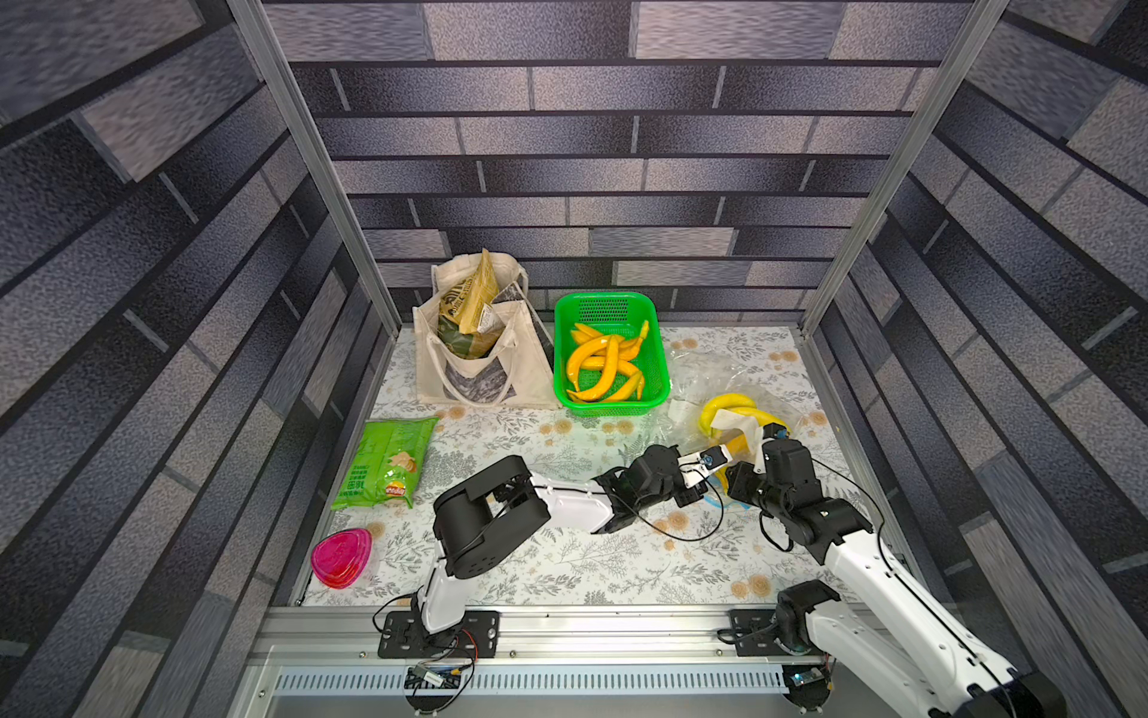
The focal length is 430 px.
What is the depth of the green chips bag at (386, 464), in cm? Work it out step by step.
True size ≈ 14.5 cm
Edge pixels: (353, 454), (419, 473)
Size in the image = √((419 - 353)² + (473 - 454)²) = 69 px
Depth = focal length · true size / size in the image = 430 · 14.5 / 69 = 90.4 cm
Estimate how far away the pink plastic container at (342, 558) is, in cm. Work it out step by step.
True size ≈ 9.9 cm
Edge pixels: (342, 527), (342, 588)
Size in the image = 588 - 527 = 61 px
Depth = focal length · true size / size in the image = 430 · 9.9 / 61 = 69.8 cm
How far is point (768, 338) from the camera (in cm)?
121.4
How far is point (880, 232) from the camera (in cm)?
97.8
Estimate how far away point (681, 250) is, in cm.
109.8
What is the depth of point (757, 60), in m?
0.783
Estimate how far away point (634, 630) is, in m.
0.771
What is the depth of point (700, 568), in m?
0.828
